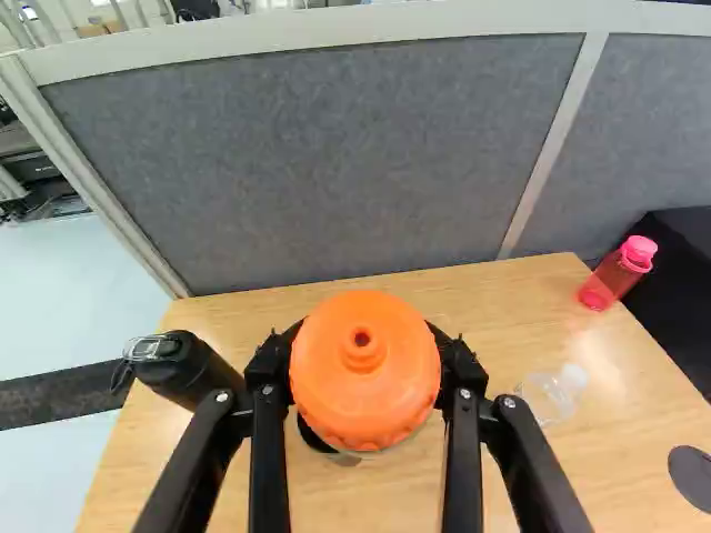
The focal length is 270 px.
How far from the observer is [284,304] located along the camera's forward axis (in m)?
0.64

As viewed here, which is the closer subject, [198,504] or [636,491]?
[198,504]

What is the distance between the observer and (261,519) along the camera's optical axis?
0.249 feet

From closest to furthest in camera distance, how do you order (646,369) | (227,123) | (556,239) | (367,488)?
1. (367,488)
2. (227,123)
3. (646,369)
4. (556,239)

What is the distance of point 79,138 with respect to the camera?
1.348ft

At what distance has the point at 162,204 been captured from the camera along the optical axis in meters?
0.51

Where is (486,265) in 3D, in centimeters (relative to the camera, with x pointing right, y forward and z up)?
(32.0, 69.6, 3.0)

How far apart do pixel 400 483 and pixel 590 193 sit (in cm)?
73.8

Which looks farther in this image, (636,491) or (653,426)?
(653,426)

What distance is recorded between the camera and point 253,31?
0.35m

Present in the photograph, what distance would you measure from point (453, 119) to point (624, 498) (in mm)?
652

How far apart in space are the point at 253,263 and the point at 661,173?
3.263 feet

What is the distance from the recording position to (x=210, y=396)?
118 mm

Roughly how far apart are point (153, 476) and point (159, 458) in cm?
2.7

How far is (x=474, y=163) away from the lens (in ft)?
1.74

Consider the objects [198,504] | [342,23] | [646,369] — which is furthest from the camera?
[646,369]

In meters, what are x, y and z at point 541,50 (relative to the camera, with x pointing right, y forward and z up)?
(0.279, 0.404, 0.358)

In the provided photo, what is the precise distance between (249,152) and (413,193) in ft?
1.07

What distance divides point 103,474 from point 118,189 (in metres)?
0.49

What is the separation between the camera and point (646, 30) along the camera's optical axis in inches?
15.39

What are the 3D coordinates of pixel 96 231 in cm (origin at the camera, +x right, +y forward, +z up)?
(-224.1, 216.2, 38.2)

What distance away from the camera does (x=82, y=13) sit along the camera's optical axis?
3.59 meters

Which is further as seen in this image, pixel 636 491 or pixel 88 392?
pixel 88 392
